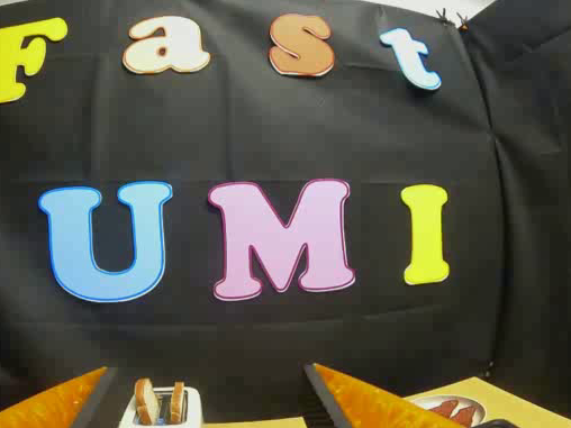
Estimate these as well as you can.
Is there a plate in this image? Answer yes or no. yes
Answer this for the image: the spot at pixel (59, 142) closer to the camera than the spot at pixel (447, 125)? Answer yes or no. yes
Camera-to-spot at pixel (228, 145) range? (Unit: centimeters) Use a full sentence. The distance between the camera and the spot at pixel (228, 145) comes out to 82.8 centimetres.
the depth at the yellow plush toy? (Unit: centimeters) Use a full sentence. I don't see a yellow plush toy.
